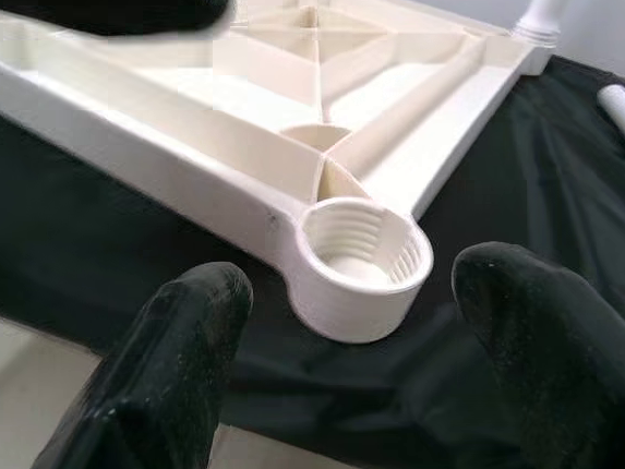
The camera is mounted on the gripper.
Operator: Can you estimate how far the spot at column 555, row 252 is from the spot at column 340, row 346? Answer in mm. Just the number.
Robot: 148
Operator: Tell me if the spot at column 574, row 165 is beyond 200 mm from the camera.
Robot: Yes.
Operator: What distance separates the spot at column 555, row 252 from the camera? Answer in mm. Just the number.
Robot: 249
